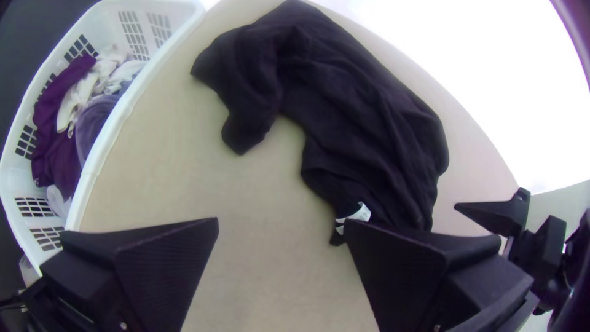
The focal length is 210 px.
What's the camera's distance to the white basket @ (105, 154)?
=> 21 centimeters
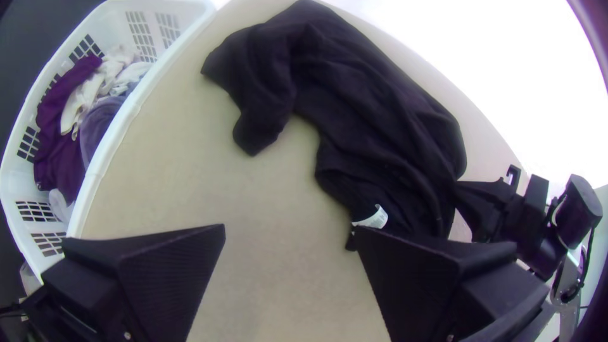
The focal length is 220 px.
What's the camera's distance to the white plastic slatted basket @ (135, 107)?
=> 22 centimeters
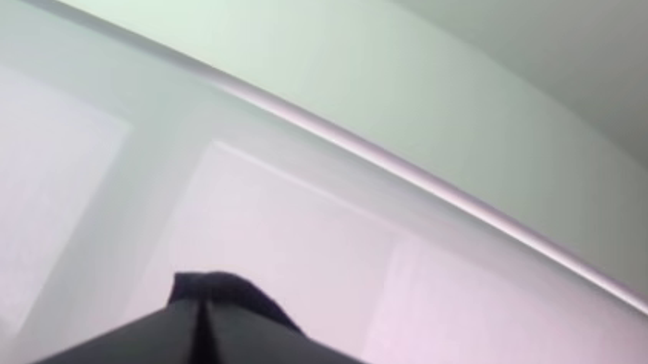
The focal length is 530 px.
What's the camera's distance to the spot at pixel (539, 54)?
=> 115 centimeters
